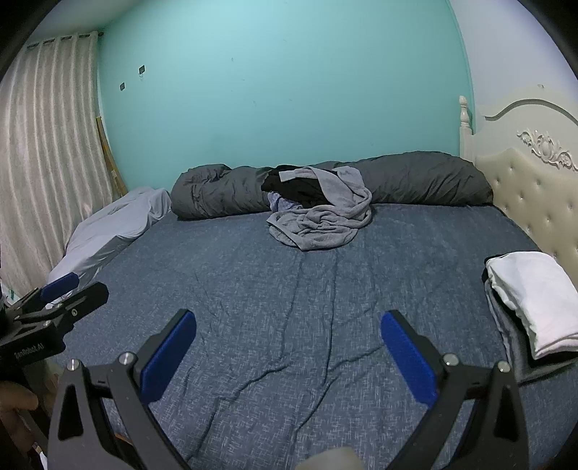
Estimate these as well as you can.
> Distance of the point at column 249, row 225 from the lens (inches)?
39 inches or so.
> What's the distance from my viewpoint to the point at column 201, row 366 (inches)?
The camera is 17 inches from the point at column 201, row 366.
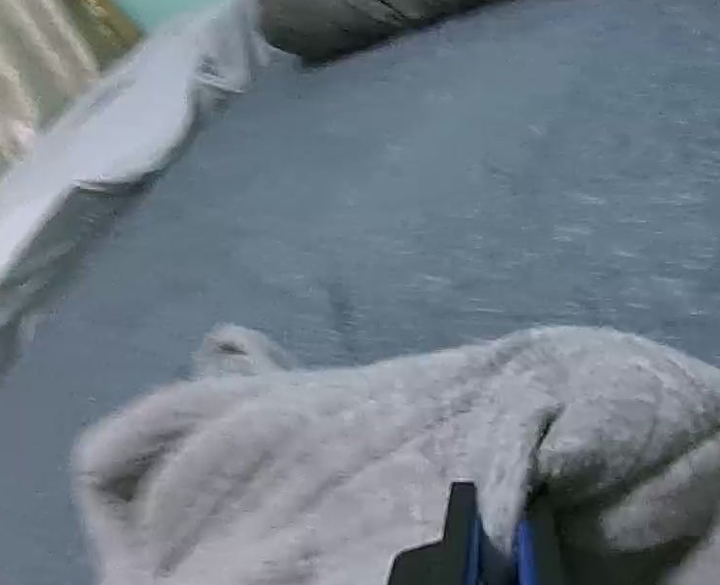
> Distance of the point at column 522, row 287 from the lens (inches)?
12 inches or so.
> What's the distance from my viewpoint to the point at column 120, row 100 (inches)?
The camera is 45 inches from the point at column 120, row 100.
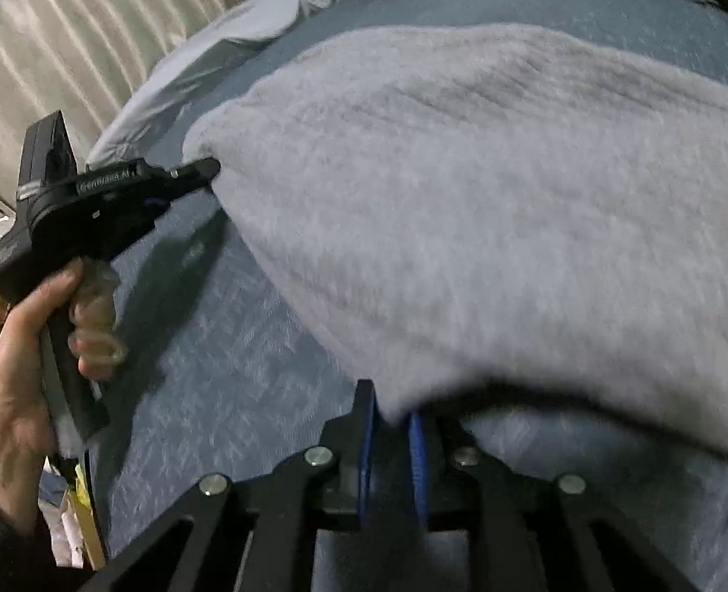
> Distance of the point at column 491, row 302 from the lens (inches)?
4 inches or so.
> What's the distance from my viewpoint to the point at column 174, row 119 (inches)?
The camera is 25 inches from the point at column 174, row 119.
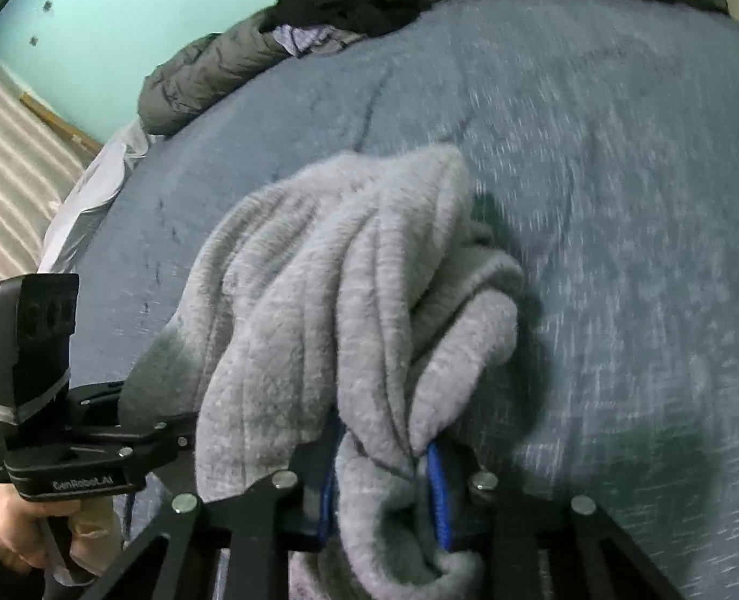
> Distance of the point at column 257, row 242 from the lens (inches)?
6 inches or so.
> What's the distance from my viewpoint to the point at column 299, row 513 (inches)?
The camera is 3 inches from the point at column 299, row 513.
